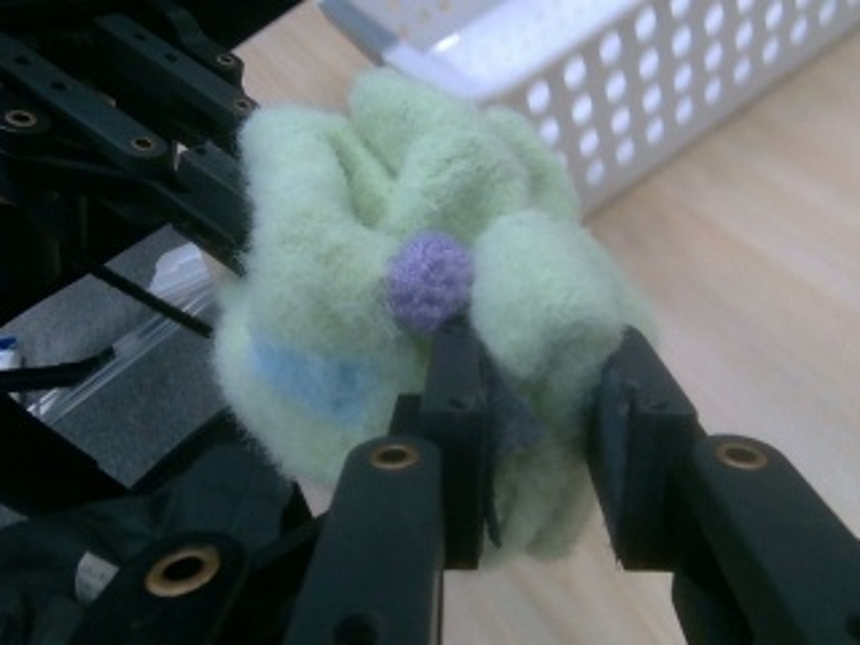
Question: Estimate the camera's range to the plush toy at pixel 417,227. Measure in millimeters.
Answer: 90 millimeters.

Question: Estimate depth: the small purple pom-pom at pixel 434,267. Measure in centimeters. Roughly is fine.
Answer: 9 centimeters.

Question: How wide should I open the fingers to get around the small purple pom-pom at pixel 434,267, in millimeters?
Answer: 12 millimeters.

